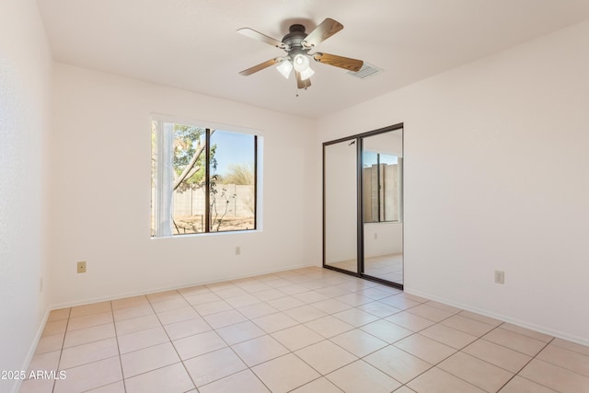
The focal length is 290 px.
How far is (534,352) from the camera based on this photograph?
6.95ft

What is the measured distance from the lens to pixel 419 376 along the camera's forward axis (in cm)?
182

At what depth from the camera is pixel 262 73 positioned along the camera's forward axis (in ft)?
10.3

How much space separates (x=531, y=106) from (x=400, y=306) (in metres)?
2.24

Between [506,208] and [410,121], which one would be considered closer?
[506,208]

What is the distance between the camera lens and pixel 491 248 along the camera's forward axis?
108 inches

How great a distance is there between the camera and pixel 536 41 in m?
2.47

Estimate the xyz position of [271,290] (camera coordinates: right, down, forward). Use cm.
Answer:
(-29, 116, 354)

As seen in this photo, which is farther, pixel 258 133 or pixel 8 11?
pixel 258 133

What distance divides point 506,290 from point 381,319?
1181 millimetres

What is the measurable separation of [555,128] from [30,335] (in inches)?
170

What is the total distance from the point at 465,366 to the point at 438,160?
2048mm

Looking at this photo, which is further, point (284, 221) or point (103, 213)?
point (284, 221)

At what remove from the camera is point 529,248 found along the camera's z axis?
2.51m

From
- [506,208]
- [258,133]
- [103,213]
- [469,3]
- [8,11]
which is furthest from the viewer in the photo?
[258,133]

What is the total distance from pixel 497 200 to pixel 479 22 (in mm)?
1547

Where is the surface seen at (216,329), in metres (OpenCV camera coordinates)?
(-0.67, 1.15, 2.47)

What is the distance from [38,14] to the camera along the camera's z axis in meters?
2.12

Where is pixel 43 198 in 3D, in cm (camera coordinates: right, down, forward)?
(-220, 2, 250)

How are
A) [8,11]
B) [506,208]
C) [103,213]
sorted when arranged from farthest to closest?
[103,213], [506,208], [8,11]

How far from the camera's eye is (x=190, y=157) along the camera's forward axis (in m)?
3.96

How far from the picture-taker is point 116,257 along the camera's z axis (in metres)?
3.20

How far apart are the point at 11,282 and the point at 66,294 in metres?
1.69
